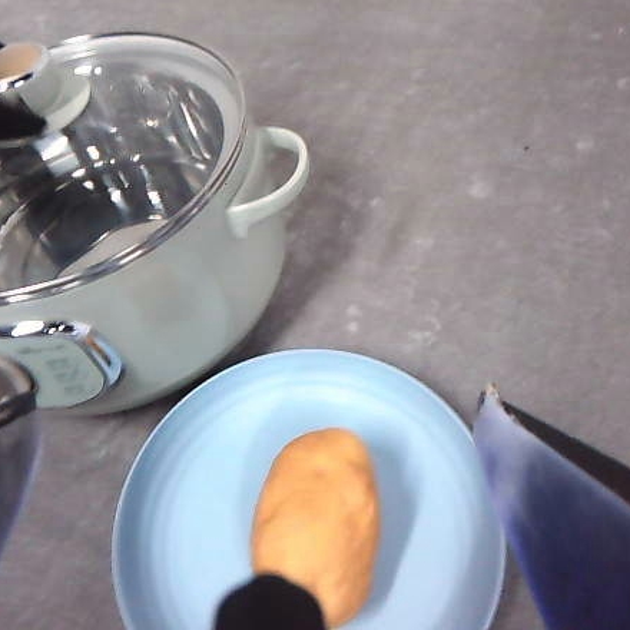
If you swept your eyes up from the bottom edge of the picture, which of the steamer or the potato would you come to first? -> The potato.
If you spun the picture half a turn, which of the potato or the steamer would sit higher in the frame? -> The potato.
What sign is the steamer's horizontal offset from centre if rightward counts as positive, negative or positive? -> Negative.
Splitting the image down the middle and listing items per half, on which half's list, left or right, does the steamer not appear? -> Right.
